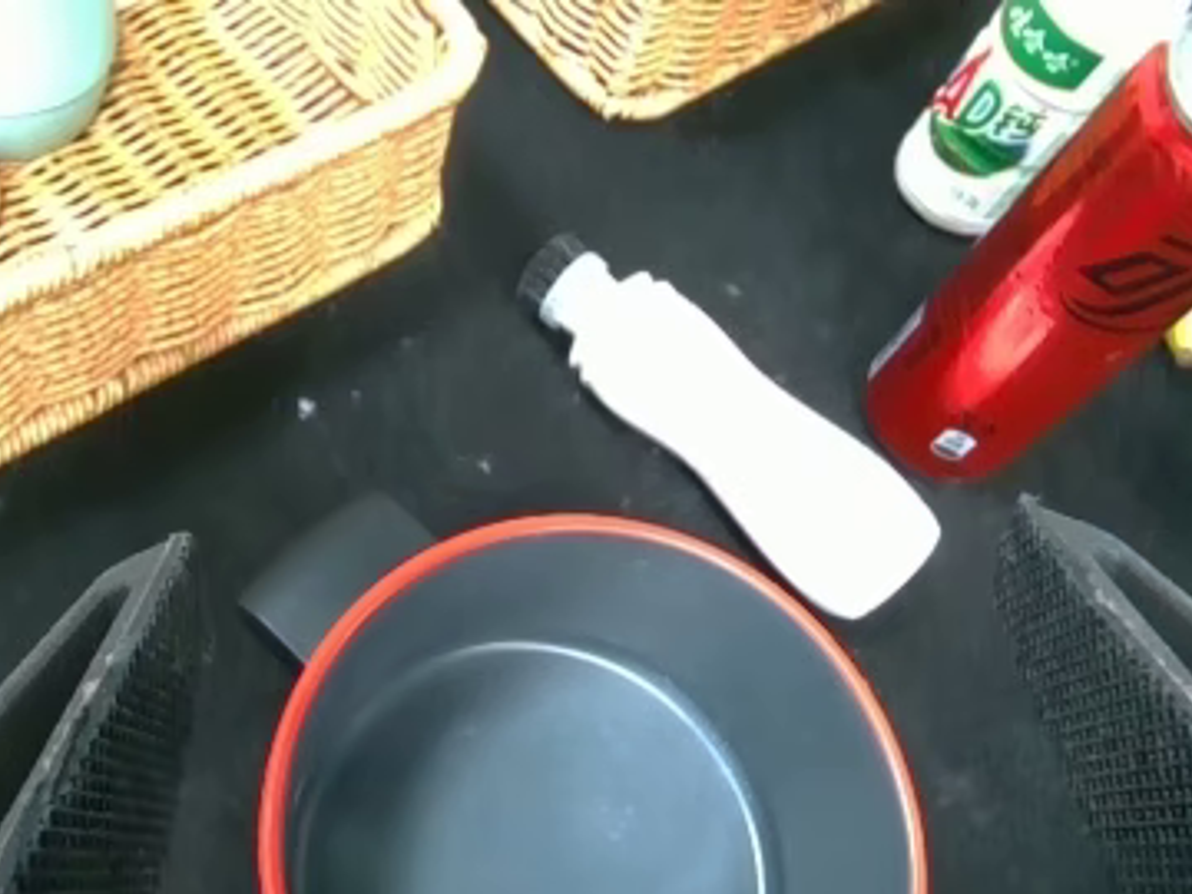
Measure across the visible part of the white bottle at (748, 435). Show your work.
Physical span: about 14.8 cm
Edge pixels: (552, 246), (902, 584)
Span in pixels = sqrt((902 - 552)^2 + (584 - 246)^2) = 487 px
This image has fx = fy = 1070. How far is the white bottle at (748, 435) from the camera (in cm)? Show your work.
Depth = focal length * physical span / span in pixels = 1070 * 14.8 / 487 = 32.5 cm
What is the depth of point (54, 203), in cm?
32.5
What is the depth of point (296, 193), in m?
0.289
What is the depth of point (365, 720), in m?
0.291
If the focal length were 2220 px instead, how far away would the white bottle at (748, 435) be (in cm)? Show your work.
Depth = focal length * physical span / span in pixels = 2220 * 14.8 / 487 = 67.5 cm
